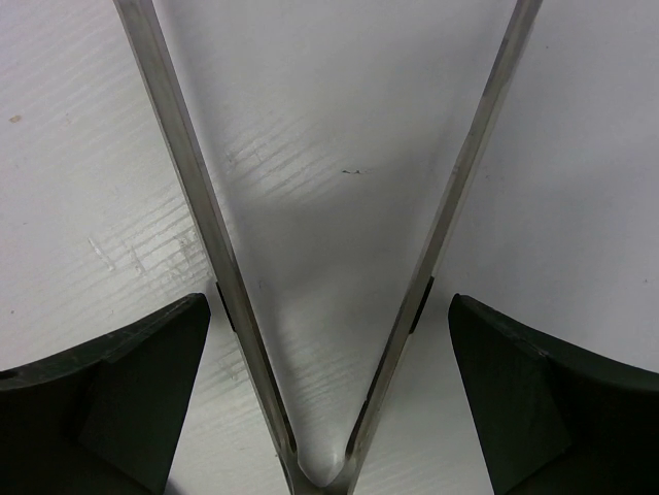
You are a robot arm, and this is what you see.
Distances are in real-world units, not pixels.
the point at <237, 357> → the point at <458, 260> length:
93 mm
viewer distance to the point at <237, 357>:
160 mm
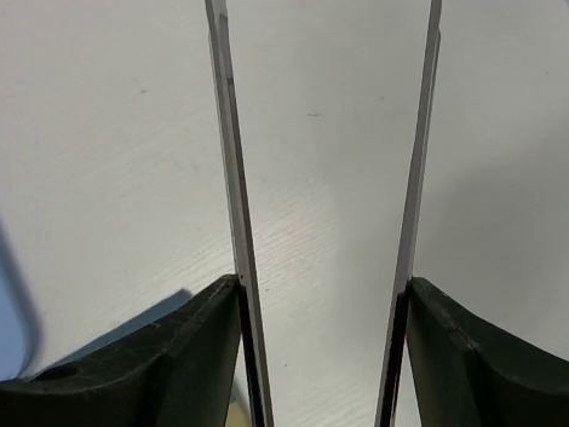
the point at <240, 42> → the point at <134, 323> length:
206 mm
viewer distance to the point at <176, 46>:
338 mm
